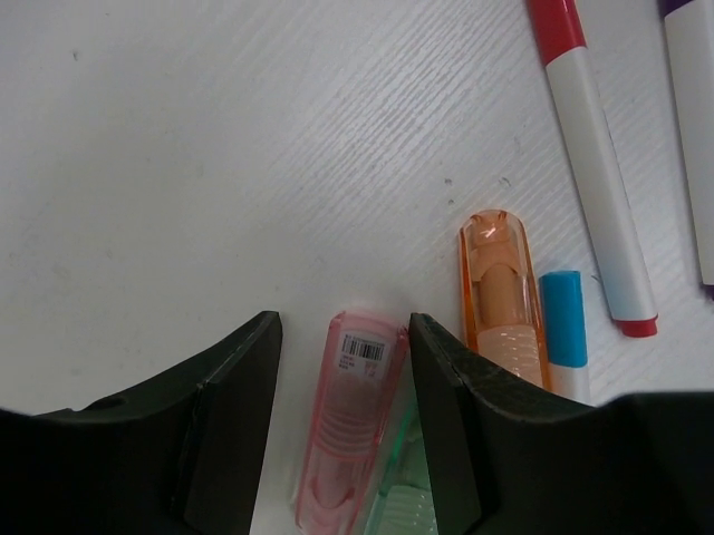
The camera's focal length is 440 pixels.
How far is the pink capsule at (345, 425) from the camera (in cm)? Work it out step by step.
Physical span: about 2.5 cm
Edge pixels: (311, 419), (380, 432)
Span in pixels = sqrt((380 - 311)^2 + (432 - 419)^2) = 70 px
Distance = focal length * physical span / span in pixels = 440 * 2.5 / 70 = 15.7 cm
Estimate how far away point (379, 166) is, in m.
0.148
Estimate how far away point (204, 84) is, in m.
0.151
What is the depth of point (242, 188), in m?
0.153
